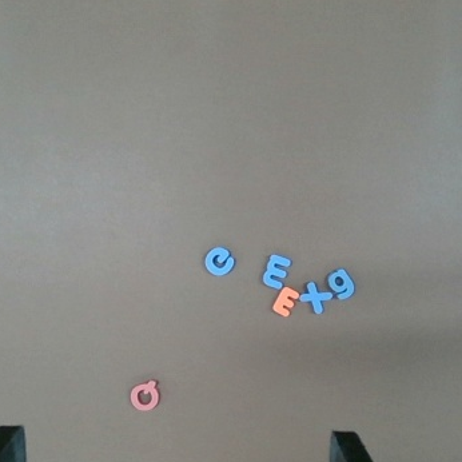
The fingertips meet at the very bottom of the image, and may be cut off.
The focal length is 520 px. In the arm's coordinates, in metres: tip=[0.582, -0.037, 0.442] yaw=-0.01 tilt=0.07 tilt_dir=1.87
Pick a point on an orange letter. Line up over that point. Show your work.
Orange letter: at (285, 301)
Going straight down, the gripper lands at: (211, 305)
Error right in the image ≈ 0.085 m
Error up in the image ≈ 0.004 m
Image right, in the arm's axes = (cos(yaw), sin(yaw)) = (cos(-0.01), sin(-0.01)) = (1.000, -0.010)
Image up, in the arm's axes = (-sin(yaw), cos(yaw)) = (0.010, 1.000)
Move = error right * image right + error up * image up = 0.085 * (1.000, -0.010) + 0.004 * (0.010, 1.000) = (0.085, 0.003) m
Goal = tip + move = (0.582, -0.037) + (0.085, 0.003) = (0.667, -0.034) m
Distance to move = sqrt(0.085^2 + 0.003^2) = 0.085 m
Lined up before moving (within 0.02 m)? 0.085 >= 0.02, so no
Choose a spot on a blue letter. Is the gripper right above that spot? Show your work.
Blue letter: at (274, 274)
Going straight down, the gripper lands at: (211, 305)
Error right in the image ≈ 0.074 m
Error up in the image ≈ 0.036 m
Image right, in the arm's axes = (cos(yaw), sin(yaw)) = (cos(-0.01), sin(-0.01)) = (1.000, -0.010)
Image up, in the arm's axes = (-sin(yaw), cos(yaw)) = (0.010, 1.000)
Move = error right * image right + error up * image up = 0.074 * (1.000, -0.010) + 0.036 * (0.010, 1.000) = (0.074, 0.035) m
Goal = tip + move = (0.582, -0.037) + (0.074, 0.035) = (0.656, -0.002) m
Distance to move = sqrt(0.074^2 + 0.035^2) = 0.082 m
Lined up (within 0.02 m)? 0.082 >= 0.02, so no
